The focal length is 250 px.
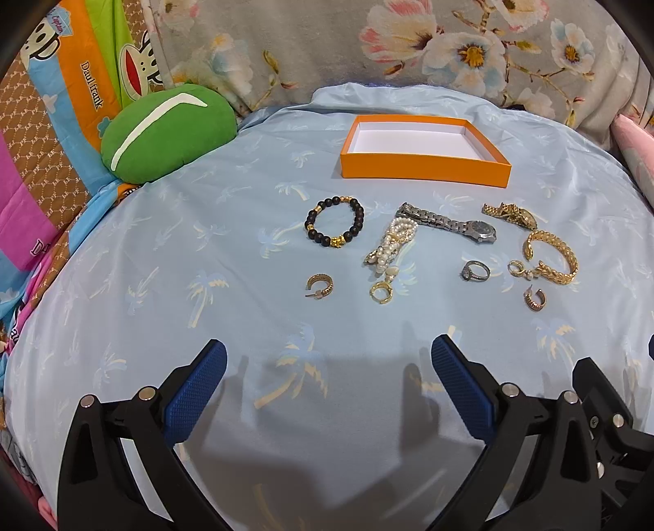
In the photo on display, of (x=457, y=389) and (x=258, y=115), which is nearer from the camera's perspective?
(x=457, y=389)

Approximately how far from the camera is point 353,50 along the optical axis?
1.344 feet

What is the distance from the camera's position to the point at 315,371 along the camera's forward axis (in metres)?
0.131

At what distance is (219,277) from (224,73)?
59.0 cm

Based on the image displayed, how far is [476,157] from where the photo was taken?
11.75 inches

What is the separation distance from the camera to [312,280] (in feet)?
0.576

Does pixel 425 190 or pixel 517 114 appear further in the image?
pixel 517 114

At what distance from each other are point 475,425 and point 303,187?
0.900 feet

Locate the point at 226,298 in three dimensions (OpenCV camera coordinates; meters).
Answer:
(-0.075, 0.025, 0.176)

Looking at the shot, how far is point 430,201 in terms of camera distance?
232 millimetres

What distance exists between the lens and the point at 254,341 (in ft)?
0.487

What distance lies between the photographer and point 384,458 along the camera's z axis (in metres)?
0.091

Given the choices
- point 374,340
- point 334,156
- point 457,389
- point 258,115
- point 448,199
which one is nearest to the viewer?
point 457,389

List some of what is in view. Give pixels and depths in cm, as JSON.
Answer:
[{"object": "bed", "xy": [163, 253], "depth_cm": 23.1}, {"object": "silver watch", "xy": [449, 224], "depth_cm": 19.7}]

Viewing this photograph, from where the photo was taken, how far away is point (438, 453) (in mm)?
87

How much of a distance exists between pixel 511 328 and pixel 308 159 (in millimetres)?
323

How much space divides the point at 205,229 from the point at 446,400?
263 mm

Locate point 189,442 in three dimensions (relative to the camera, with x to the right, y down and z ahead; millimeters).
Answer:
(-79, 102, 101)
